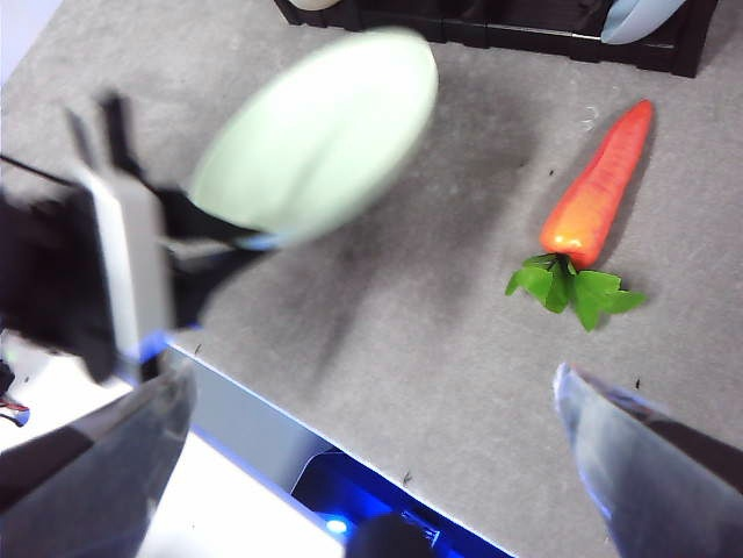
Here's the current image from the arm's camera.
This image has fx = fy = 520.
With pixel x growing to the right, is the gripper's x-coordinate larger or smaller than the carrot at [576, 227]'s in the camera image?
smaller
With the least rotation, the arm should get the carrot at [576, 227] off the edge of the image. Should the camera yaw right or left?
left
